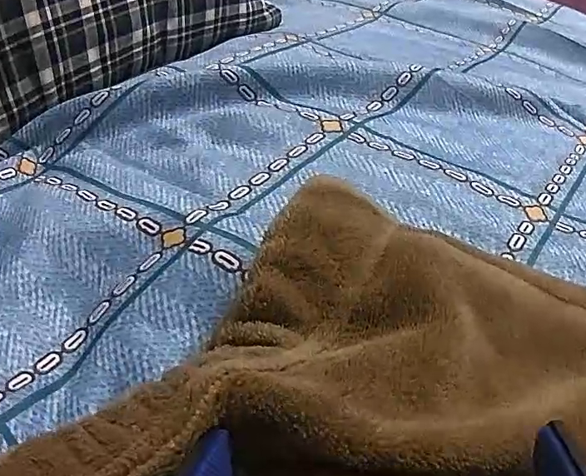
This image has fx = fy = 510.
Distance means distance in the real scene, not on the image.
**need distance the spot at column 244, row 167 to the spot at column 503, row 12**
41.5 cm.

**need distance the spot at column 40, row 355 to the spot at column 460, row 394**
15.4 cm.

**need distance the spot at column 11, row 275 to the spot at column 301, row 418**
16.4 cm.

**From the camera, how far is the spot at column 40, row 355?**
18.0 cm.

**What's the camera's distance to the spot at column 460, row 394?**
12.9 cm.

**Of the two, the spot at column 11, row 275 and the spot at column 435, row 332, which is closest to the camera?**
The spot at column 435, row 332.

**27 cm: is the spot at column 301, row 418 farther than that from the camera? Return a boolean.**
False

